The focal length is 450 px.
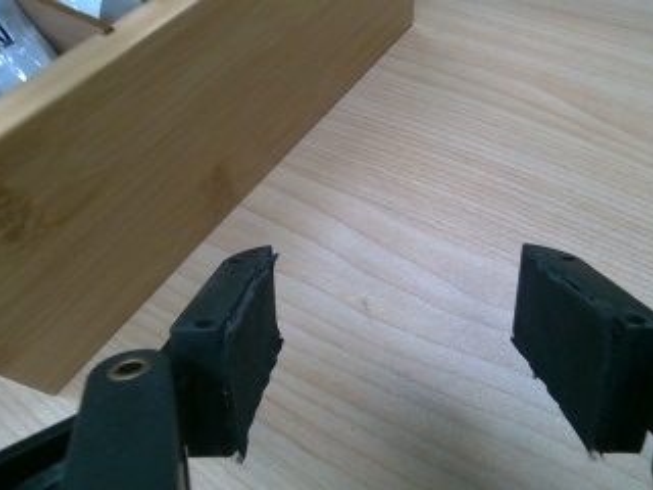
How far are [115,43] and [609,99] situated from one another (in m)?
0.193

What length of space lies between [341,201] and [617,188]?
10.6 cm

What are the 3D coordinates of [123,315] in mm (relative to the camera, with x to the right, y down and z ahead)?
(-68, 24, 154)

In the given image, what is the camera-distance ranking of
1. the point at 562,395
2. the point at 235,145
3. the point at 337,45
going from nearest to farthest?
the point at 562,395 → the point at 235,145 → the point at 337,45

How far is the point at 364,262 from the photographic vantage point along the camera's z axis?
0.518 ft

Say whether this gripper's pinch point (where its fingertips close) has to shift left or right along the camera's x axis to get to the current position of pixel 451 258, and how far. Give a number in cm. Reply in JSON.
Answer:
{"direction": "right", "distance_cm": 2.8}

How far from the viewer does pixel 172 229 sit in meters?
0.155

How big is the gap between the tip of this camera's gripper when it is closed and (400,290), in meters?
0.041

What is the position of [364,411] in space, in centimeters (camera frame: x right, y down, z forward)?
(1.1, 4.9, 13.1)

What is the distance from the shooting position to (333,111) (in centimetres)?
20.2

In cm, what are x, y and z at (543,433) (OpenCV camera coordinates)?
(6.2, 5.4, 12.1)

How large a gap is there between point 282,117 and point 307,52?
26 millimetres

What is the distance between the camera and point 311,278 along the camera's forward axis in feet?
0.515

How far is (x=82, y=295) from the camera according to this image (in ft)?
0.446

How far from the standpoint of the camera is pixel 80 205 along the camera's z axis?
123mm

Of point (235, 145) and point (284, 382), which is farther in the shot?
point (235, 145)

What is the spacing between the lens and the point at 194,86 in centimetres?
13.6

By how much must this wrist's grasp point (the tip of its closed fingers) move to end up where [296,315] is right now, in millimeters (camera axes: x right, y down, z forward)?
(-27, 17, 39)

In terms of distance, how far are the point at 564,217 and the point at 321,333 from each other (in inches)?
3.88

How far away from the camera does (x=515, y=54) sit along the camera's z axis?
211mm

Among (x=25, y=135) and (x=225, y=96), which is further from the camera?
(x=225, y=96)

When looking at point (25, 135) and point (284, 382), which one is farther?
point (284, 382)

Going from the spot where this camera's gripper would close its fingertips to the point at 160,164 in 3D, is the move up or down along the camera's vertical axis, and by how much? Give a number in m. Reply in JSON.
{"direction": "up", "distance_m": 0.031}

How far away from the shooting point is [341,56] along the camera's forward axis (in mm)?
192

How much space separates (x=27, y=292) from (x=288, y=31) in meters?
0.116

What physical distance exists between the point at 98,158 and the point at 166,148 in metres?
0.021

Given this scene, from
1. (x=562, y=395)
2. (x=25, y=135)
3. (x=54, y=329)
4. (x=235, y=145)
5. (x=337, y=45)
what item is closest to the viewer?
(x=562, y=395)
